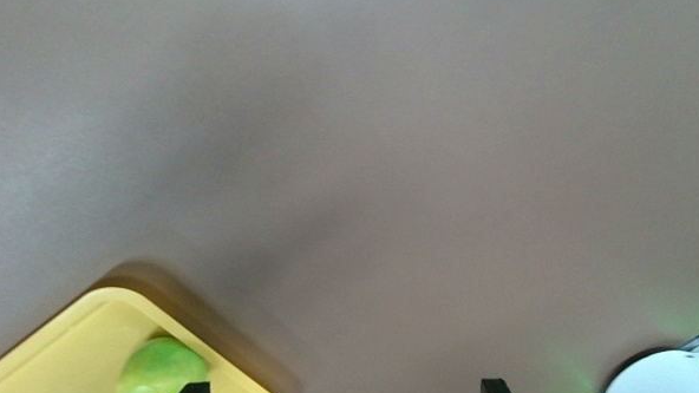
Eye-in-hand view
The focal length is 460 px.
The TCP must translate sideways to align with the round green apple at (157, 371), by 7.5 in left.
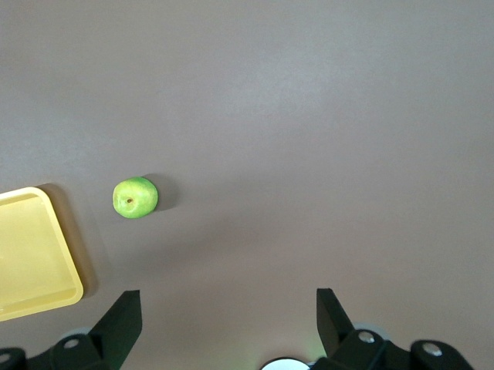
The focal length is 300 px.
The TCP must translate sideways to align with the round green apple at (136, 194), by 7.6 in left.
